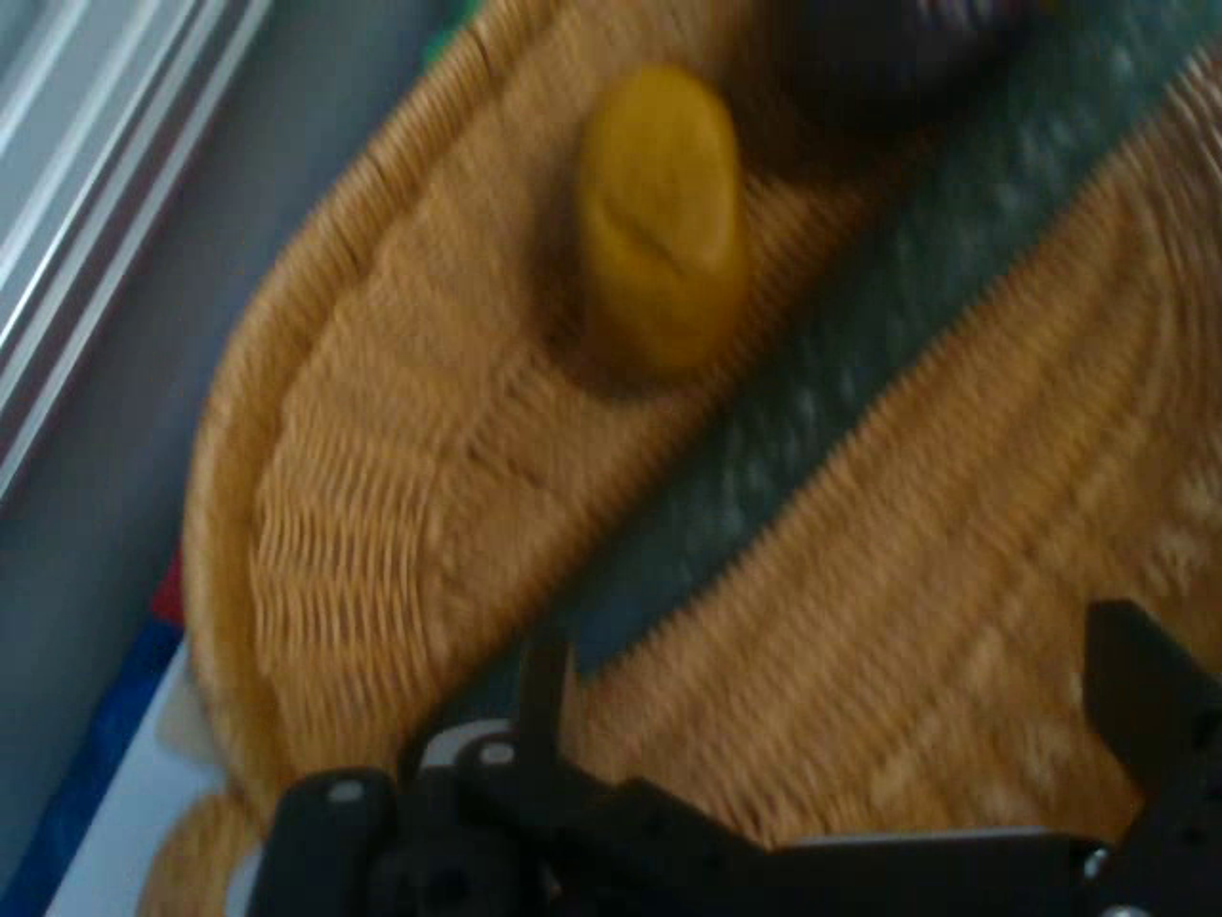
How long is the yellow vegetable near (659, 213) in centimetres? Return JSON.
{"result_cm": 9.1}

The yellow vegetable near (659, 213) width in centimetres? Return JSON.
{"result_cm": 4.7}

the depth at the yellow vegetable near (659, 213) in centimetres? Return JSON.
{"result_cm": 32.2}

